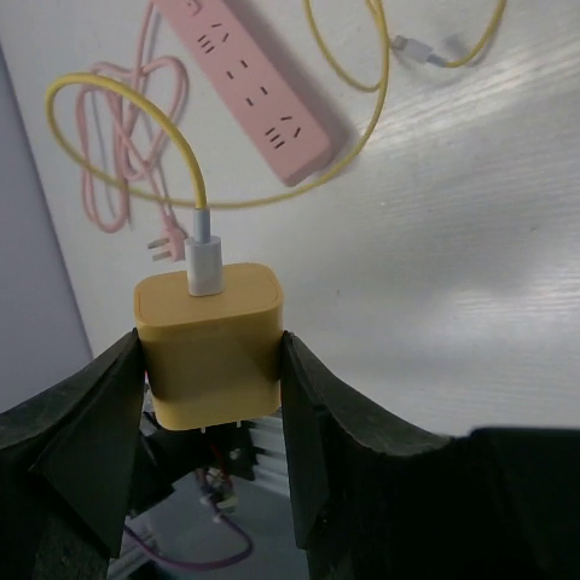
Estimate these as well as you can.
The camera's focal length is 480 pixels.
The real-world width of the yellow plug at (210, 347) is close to 40 mm.
